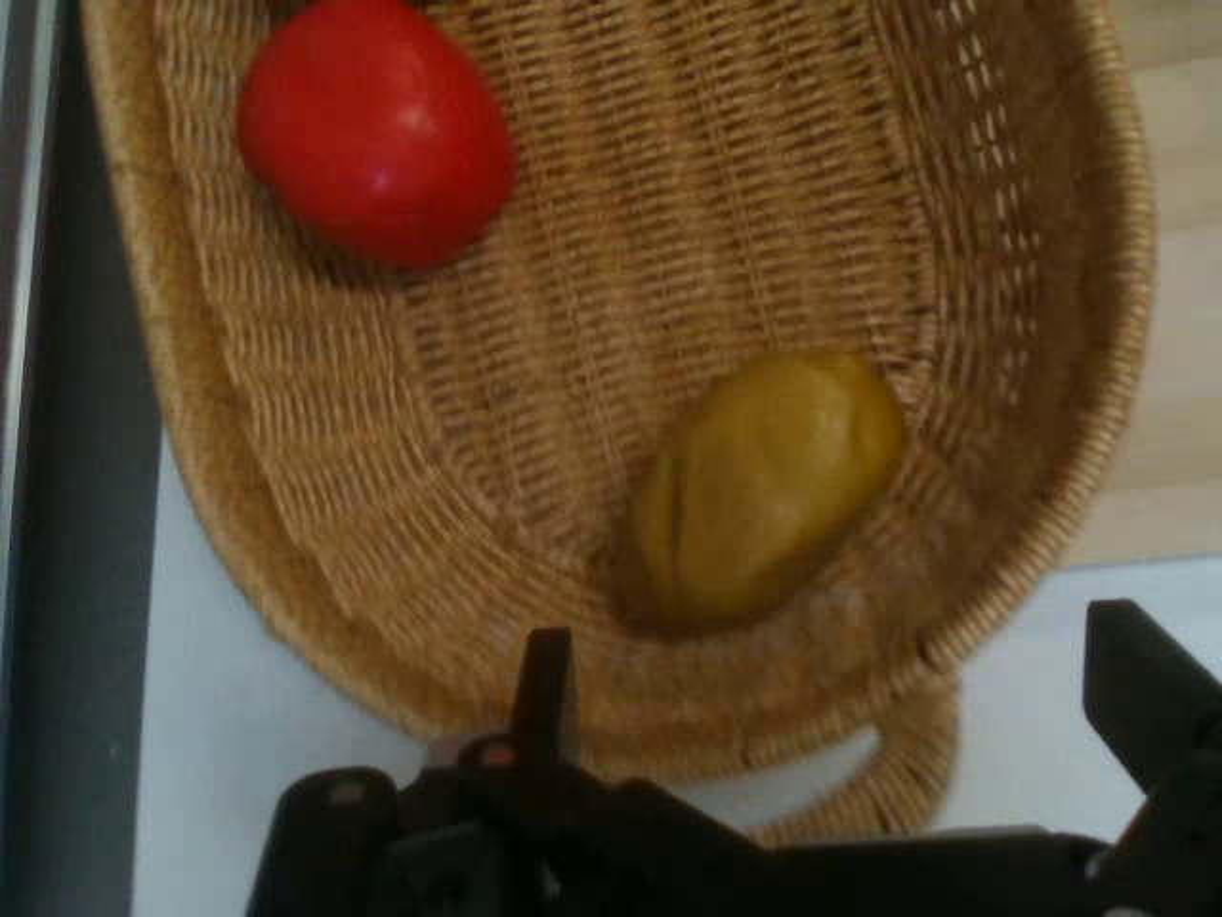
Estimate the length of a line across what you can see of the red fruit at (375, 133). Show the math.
Real span ≈ 6.7 cm
Edges: (294, 215), (460, 49)
Apparent span = √((460 − 294)² + (215 − 49)²) = 235 px
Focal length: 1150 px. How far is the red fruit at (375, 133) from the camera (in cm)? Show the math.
Distance from the camera = focal length × real span ÷ apparent span = 1150 × 6.7 ÷ 235 = 32.8 cm
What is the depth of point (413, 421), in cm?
36.6
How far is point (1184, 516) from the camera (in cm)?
32.5
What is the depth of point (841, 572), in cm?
31.2
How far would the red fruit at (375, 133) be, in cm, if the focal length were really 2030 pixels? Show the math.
Distance from the camera = focal length × real span ÷ apparent span = 2030 × 6.7 ÷ 235 = 57.9 cm
